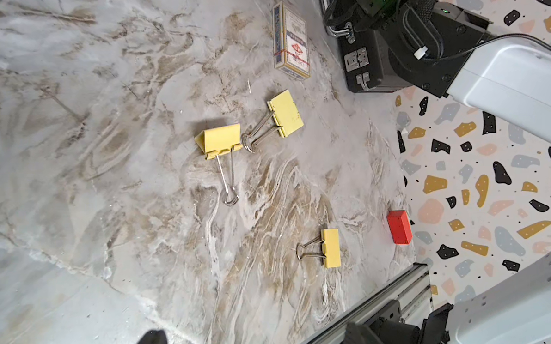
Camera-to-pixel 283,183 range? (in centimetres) It's 41.0 cm away.
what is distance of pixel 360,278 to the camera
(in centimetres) Pixel 360,278 sits about 53.3 cm away.
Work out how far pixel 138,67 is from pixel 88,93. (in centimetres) They're about 5.2 cm apart.
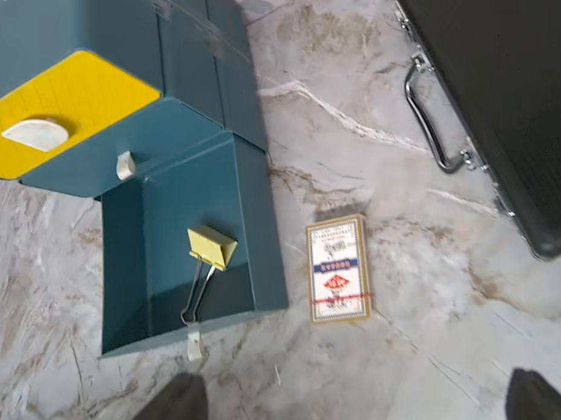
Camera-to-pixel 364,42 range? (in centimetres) It's 43.1 cm away.
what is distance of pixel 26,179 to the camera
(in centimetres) Pixel 26,179 sits about 42.8 cm away.
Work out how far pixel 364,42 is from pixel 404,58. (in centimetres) They're about 5.4 cm apart.
